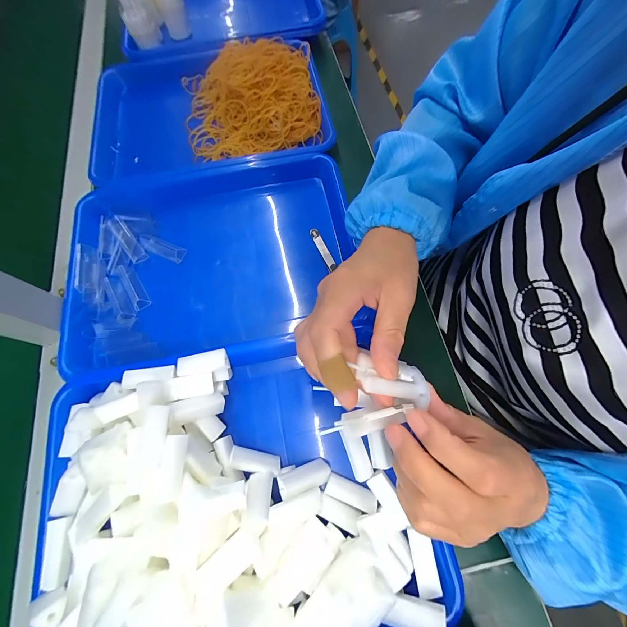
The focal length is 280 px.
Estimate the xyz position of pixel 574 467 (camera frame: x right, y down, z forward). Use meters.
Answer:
(0.195, 0.116, 0.211)

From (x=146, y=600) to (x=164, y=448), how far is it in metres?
0.089

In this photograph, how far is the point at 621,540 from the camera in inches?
7.33

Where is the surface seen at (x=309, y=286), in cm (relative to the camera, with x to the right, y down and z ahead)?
(-0.5, -3.1, 32.7)

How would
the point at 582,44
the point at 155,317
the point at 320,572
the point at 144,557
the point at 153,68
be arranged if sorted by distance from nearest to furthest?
1. the point at 582,44
2. the point at 144,557
3. the point at 320,572
4. the point at 155,317
5. the point at 153,68

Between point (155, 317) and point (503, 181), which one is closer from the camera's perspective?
point (503, 181)

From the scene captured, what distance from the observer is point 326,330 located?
0.167 metres

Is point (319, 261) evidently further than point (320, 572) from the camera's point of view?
Yes

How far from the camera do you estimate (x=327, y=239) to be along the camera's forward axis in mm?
347

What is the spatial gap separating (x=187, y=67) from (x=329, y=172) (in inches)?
13.30

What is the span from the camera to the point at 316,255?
341 millimetres

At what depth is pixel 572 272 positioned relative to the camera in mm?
177

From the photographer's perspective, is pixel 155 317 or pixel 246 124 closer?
pixel 155 317

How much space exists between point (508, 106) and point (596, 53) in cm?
8.6

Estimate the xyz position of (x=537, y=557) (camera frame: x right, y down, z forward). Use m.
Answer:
(0.158, 0.172, 0.199)

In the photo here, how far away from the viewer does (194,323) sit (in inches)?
12.37

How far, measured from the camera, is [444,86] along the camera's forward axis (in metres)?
0.254

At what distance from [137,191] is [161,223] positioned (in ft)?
0.179

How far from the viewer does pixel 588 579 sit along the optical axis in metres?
0.183

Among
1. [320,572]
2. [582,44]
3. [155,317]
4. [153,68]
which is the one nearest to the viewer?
[582,44]

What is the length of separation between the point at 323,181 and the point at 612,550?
0.430m

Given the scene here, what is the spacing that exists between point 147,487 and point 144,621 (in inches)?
3.02

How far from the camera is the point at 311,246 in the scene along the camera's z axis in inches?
13.69
